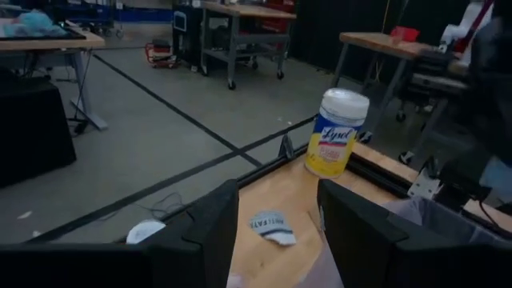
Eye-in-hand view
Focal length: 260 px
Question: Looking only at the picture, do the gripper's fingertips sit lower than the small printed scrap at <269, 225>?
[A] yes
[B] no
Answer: [B]

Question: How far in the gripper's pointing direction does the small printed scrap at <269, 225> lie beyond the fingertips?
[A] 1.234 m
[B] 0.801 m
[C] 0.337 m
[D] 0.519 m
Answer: [C]

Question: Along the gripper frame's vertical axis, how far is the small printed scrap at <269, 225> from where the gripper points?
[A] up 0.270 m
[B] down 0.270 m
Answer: [B]

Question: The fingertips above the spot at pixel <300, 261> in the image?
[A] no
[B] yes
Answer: [B]

